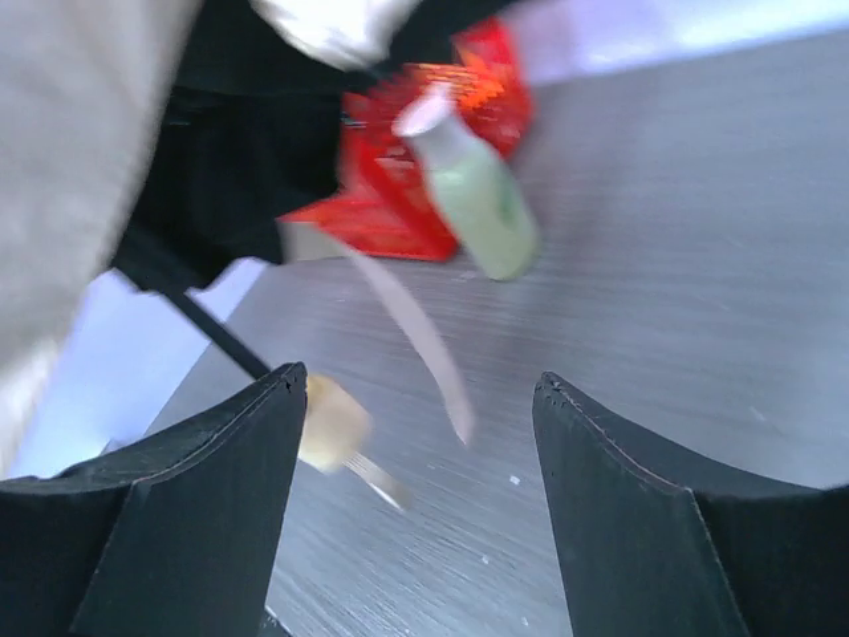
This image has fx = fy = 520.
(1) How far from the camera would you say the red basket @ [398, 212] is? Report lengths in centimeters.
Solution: 52.2 centimeters
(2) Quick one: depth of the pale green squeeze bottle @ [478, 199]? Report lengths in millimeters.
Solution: 457 millimeters
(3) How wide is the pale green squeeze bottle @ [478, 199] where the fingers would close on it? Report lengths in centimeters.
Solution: 7.3 centimeters
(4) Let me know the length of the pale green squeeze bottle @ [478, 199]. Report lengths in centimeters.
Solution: 18.9 centimeters
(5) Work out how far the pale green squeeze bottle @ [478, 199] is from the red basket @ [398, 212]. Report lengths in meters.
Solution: 0.098 meters
